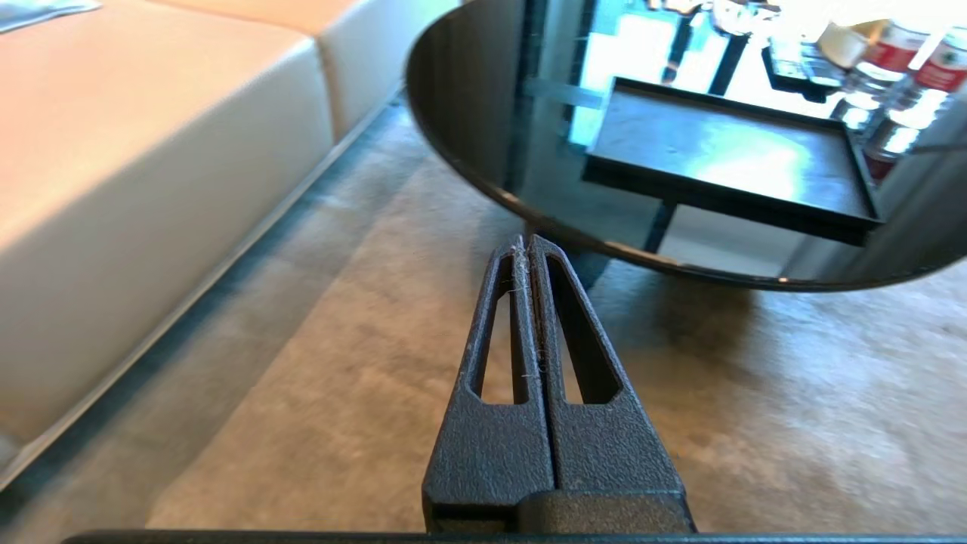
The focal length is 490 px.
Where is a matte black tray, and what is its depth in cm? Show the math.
Pixel: (764, 165)
Edge pixels: (601, 126), (869, 188)
Size in pixels = sqrt((869 - 601)^2 + (188 - 126)^2) = 275 px
True size: about 35.0 cm
Distance = focal length * true size / size in pixels = 490 * 35.0 / 275 = 62.4 cm
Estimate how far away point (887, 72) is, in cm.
75.3
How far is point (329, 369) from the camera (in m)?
0.91
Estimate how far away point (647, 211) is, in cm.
58.9
